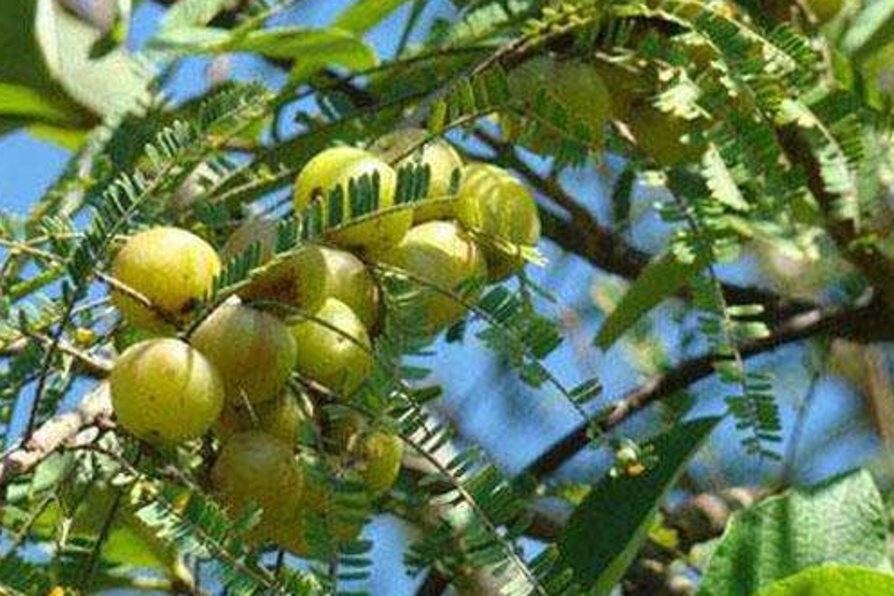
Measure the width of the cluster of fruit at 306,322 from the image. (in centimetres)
The cluster of fruit at 306,322: about 10.4 cm.
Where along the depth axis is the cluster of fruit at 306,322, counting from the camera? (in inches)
Approximately 30.8 in.
